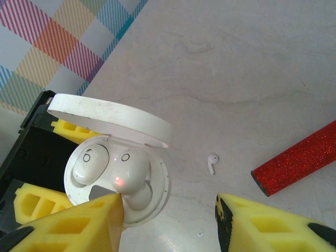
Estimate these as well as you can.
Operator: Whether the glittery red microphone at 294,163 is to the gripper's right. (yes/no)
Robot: Yes.
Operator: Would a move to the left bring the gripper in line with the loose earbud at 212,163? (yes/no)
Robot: No.
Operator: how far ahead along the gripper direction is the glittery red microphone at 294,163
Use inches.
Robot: 5.6 in.
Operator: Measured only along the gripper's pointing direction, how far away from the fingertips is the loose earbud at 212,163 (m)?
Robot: 0.212 m.
